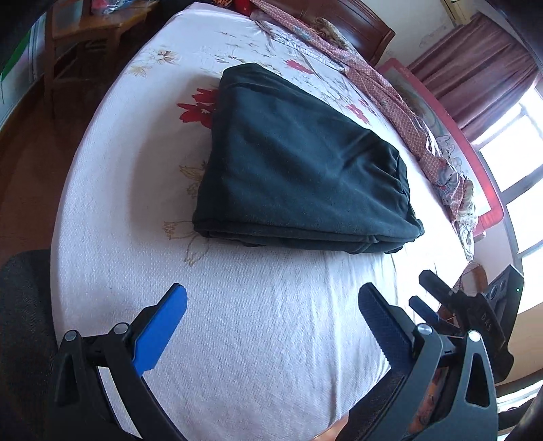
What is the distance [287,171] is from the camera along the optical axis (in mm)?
166

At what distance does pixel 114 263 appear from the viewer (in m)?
0.110

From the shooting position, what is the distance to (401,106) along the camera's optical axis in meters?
0.790

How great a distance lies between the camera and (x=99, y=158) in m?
0.126

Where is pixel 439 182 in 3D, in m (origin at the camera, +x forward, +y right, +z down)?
(0.699, 0.754, -0.202)

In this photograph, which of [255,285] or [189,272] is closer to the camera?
[189,272]

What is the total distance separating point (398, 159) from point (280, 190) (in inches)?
10.11

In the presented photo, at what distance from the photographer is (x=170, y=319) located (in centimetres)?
8.6

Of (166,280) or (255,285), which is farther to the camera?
(255,285)

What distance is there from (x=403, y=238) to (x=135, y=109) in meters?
0.334

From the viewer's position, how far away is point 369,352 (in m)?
0.195

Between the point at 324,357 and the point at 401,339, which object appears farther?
the point at 324,357

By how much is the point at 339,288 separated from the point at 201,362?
6.00 inches

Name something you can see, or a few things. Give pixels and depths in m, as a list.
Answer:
- pink bedding (390, 92): 0.822 m
- pants (298, 163): 0.176 m
- bed (237, 322): 0.140 m

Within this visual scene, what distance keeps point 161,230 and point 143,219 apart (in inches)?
0.65

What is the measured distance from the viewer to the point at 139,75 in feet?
0.585

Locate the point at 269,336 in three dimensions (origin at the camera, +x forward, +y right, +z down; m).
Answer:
(0.148, -0.002, 0.085)

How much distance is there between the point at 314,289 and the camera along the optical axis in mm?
189
